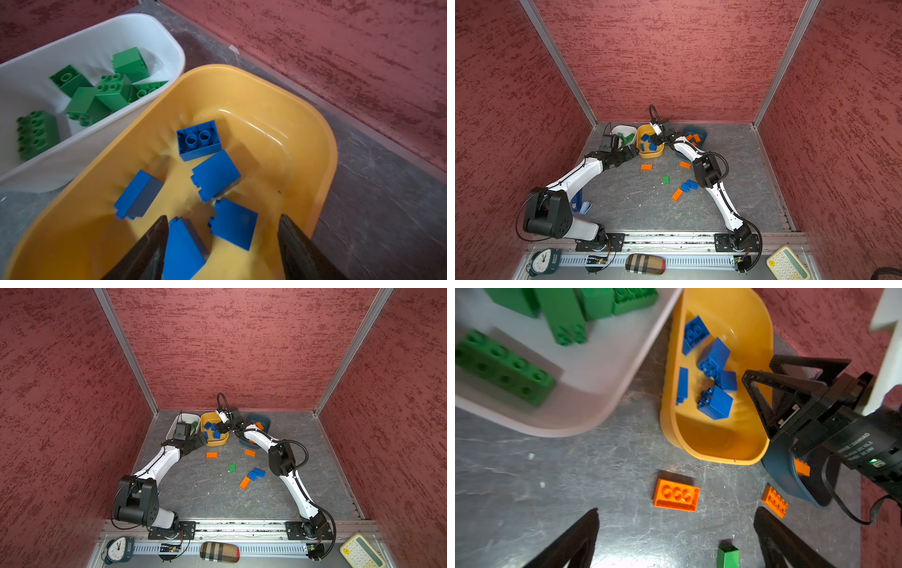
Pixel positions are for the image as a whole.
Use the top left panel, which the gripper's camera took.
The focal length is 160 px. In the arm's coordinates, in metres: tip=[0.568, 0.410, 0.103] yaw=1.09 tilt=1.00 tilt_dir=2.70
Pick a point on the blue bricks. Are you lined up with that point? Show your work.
Blue bricks: at (215, 172)
Where the gripper would land if lowered straight down: (223, 228)
Error right in the image ≈ -0.005 m
Error up in the image ≈ 0.045 m
Image right, in the arm's axes = (cos(yaw), sin(yaw)) = (cos(1.09), sin(1.09)) = (0.462, 0.887)
Image up, in the arm's axes = (-sin(yaw), cos(yaw)) = (-0.887, 0.462)
Move = error right · image right + error up · image up = -0.005 · (0.462, 0.887) + 0.045 · (-0.887, 0.462) = (-0.042, 0.016) m
Goal = tip + move = (0.568, 0.410) + (-0.042, 0.016) = (0.526, 0.426) m
Distance to move = √((-0.042)² + 0.016²) = 0.045 m
Lined up (within 0.02 m)? 0.045 ≥ 0.02, so no
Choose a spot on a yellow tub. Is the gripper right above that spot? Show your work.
Yellow tub: at (326, 150)
Where the gripper would land if lowered straight down: (223, 228)
Error right in the image ≈ 0.088 m
Error up in the image ≈ 0.052 m
Image right, in the arm's axes = (cos(yaw), sin(yaw)) = (cos(1.09), sin(1.09)) = (0.462, 0.887)
Image up, in the arm's axes = (-sin(yaw), cos(yaw)) = (-0.887, 0.462)
Move = error right · image right + error up · image up = 0.088 · (0.462, 0.887) + 0.052 · (-0.887, 0.462) = (-0.005, 0.102) m
Goal = tip + move = (0.568, 0.410) + (-0.005, 0.102) = (0.563, 0.512) m
Distance to move = √((-0.005)² + 0.102²) = 0.102 m
Lined up (within 0.02 m)? 0.102 ≥ 0.02, so no
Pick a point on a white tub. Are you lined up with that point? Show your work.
White tub: at (149, 31)
Where the gripper would land if lowered straight down: (223, 228)
Error right in the image ≈ -0.106 m
Error up in the image ≈ 0.242 m
Image right, in the arm's axes = (cos(yaw), sin(yaw)) = (cos(1.09), sin(1.09)) = (0.462, 0.887)
Image up, in the arm's axes = (-sin(yaw), cos(yaw)) = (-0.887, 0.462)
Move = error right · image right + error up · image up = -0.106 · (0.462, 0.887) + 0.242 · (-0.887, 0.462) = (-0.264, 0.018) m
Goal = tip + move = (0.568, 0.410) + (-0.264, 0.018) = (0.304, 0.428) m
Distance to move = √((-0.264)² + 0.018²) = 0.265 m
Lined up (within 0.02 m)? 0.265 ≥ 0.02, so no
